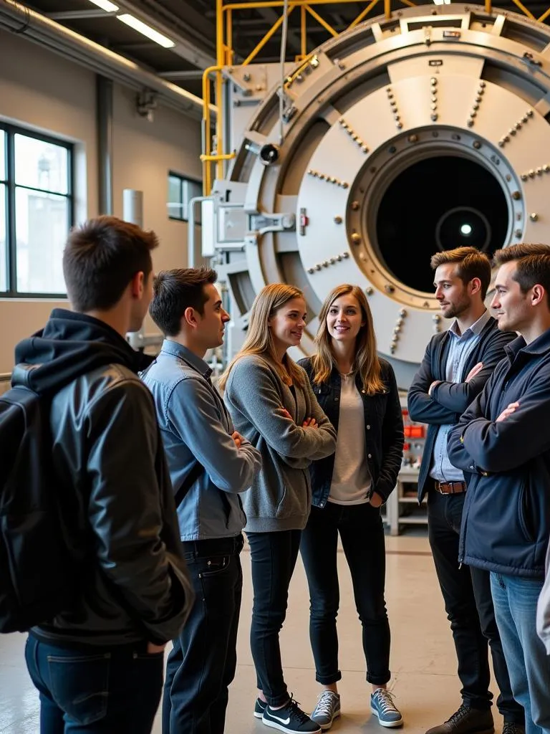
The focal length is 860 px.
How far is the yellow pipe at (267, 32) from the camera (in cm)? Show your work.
Edges: (234, 32), (300, 32)
True span ~ 34.2 cm
Span in pixels = 300 - 234 = 66 px
Depth = focal length * true span / span in pixels = 860 * 34.2 / 66 = 445.6 cm
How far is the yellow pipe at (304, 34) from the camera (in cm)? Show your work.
Edges: (303, 5), (303, 57)
True span ~ 28.9 cm
Span in pixels = 57 - 5 = 52 px
Depth = focal length * true span / span in pixels = 860 * 28.9 / 52 = 478.0 cm
